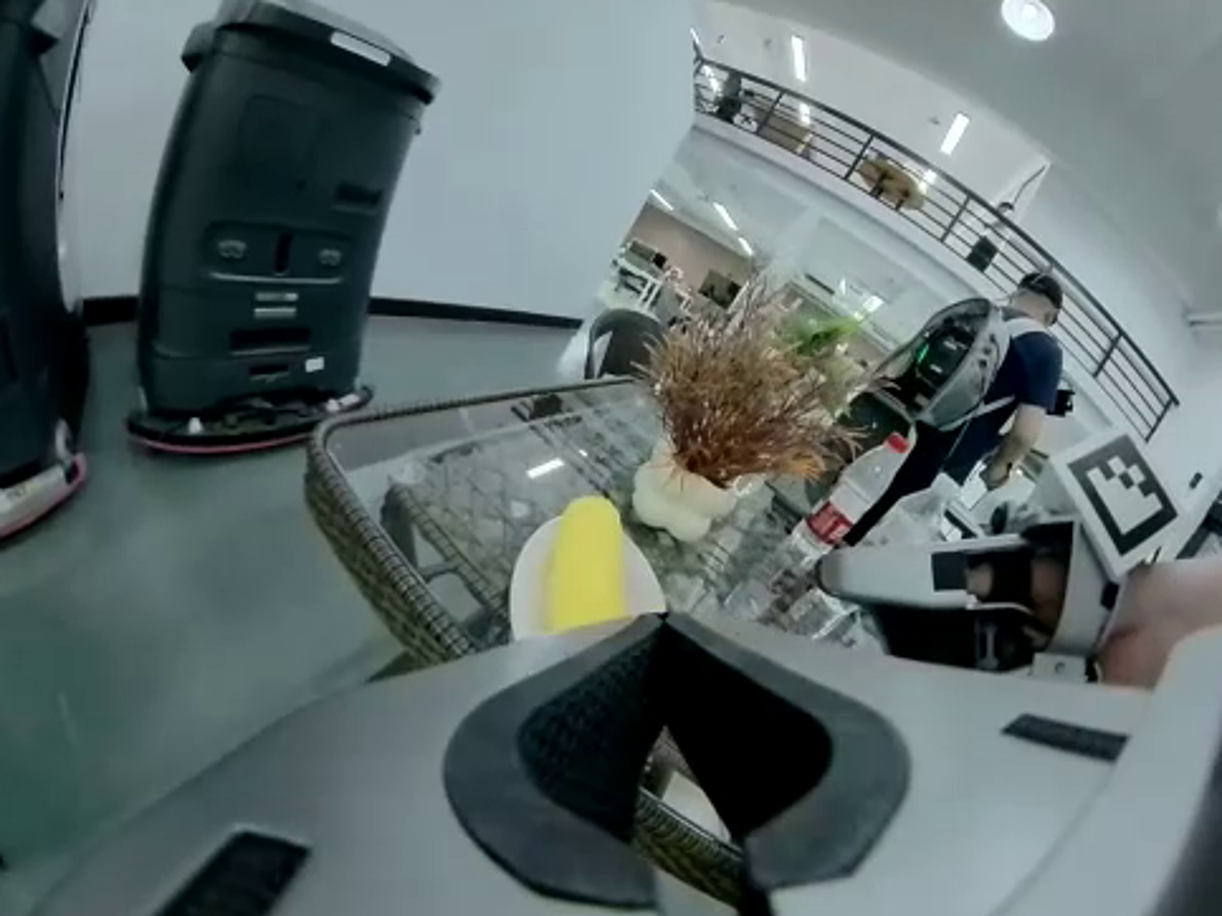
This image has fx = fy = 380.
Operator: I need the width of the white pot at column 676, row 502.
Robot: 3.7 in
